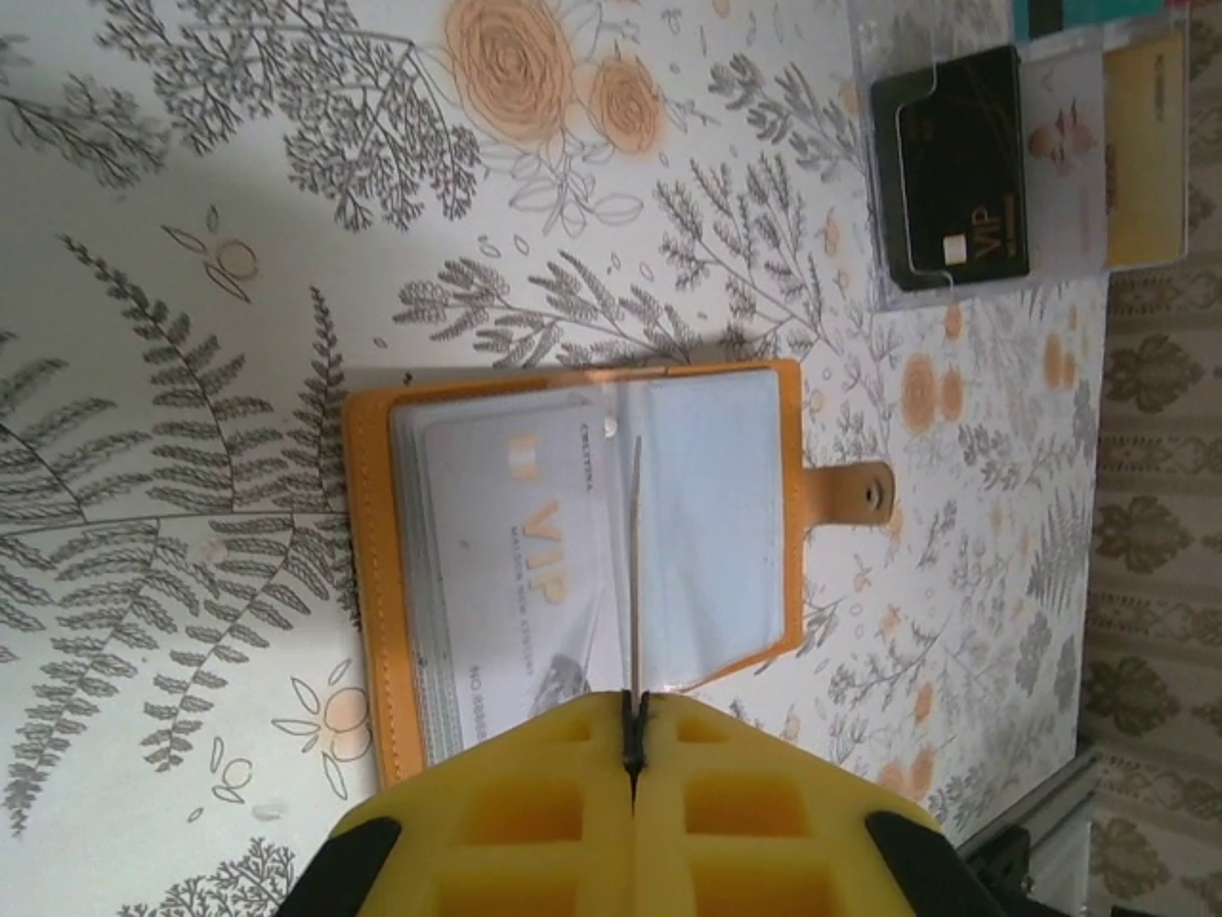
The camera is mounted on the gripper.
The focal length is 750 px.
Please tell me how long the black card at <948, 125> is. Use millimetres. 89 mm
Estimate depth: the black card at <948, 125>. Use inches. 11.9 in
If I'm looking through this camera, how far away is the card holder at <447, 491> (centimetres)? 17.1 cm
